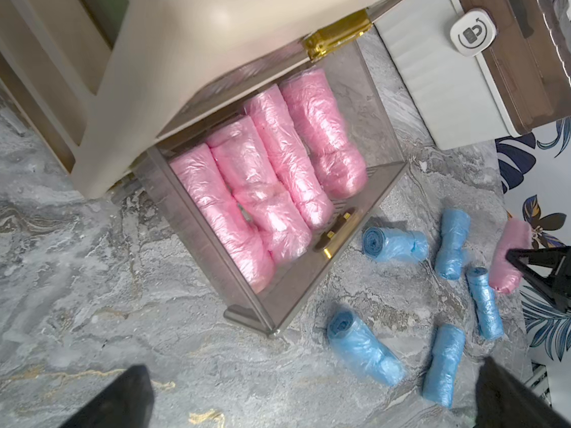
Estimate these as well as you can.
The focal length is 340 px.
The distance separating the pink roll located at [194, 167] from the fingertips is 16.1 centimetres.
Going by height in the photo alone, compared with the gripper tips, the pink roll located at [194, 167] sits higher.
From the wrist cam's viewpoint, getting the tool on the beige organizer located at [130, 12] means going up.
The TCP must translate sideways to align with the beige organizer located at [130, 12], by 4.7 centimetres to the left.
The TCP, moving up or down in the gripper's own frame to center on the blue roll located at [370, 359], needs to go 24.0 centimetres down.
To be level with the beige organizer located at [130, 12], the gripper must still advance 3.4 centimetres.
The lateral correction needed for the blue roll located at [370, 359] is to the right.
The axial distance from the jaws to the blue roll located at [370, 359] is 19.8 centimetres.
